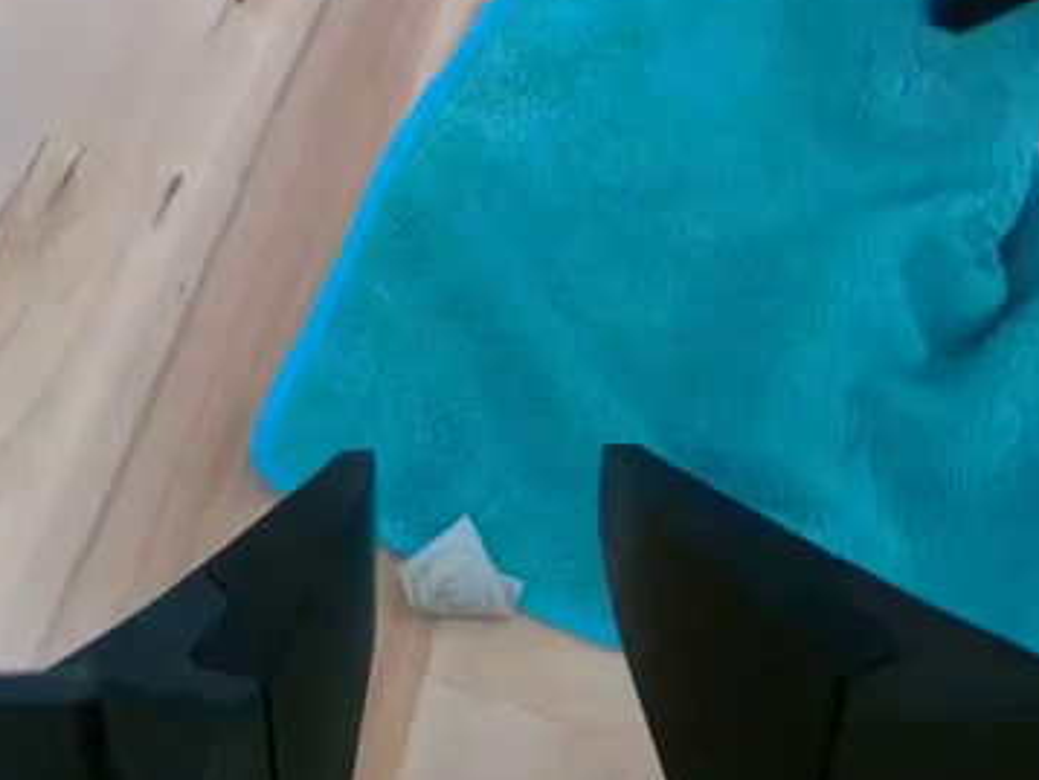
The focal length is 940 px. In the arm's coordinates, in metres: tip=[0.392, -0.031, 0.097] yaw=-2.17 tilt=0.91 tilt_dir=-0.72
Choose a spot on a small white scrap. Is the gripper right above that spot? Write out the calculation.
Small white scrap: pixel (460, 569)
Where the gripper would land: (378, 666)
Gap right in the image ≈ 0.018 m
Gap up in the image ≈ 0.021 m
Image right, in the arm's axes = (cos(yaw), sin(yaw)) = (cos(-2.17), sin(-2.17)) = (-0.564, -0.826)
Image up, in the arm's axes = (-sin(yaw), cos(yaw)) = (0.826, -0.564)
Move = gap right × image right + gap up × image up = 0.018 × (-0.564, -0.826) + 0.021 × (0.826, -0.564) = (0.007, -0.027) m
Goal = tip + move = (0.392, -0.031) + (0.007, -0.027) = (0.399, -0.058) m
Length of the move = √(0.007² + (-0.027)²) = 0.028 m
Lined up (within 0.02 m)? 0.028 ≥ 0.02, so no
